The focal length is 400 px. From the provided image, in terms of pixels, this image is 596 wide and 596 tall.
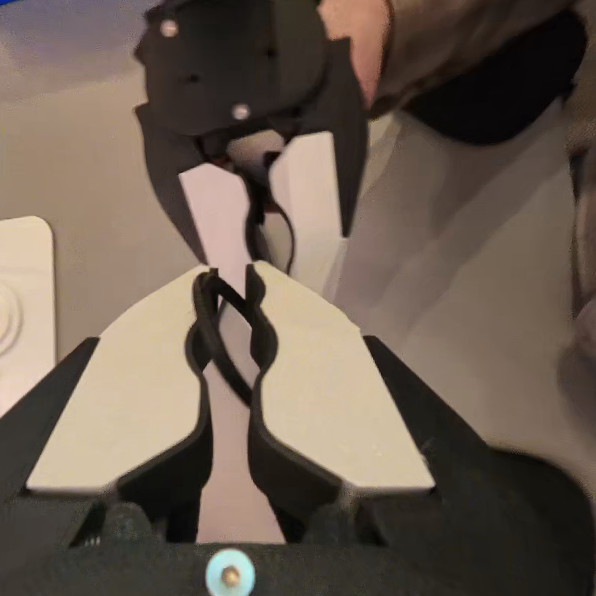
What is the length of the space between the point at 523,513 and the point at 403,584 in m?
0.03

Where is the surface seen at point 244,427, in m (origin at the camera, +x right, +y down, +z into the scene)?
(-0.055, 0.124, 0.373)

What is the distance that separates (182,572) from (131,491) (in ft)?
0.06

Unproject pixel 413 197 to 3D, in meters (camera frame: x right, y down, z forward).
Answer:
(0.096, -0.088, 0.372)

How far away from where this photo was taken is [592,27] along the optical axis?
1.05 metres

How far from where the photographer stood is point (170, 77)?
0.15m

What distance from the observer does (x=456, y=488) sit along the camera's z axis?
67 millimetres

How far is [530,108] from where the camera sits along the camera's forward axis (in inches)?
13.80

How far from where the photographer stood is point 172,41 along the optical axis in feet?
0.48

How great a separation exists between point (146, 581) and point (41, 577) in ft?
0.04

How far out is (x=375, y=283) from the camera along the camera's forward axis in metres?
0.37

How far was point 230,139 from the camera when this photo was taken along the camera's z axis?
162mm

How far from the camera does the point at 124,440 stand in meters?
0.07

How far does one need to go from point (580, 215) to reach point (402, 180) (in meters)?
0.13

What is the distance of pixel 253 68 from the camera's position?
148 mm

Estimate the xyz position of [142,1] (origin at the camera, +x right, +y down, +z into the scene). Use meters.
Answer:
(-0.171, -0.322, 0.410)
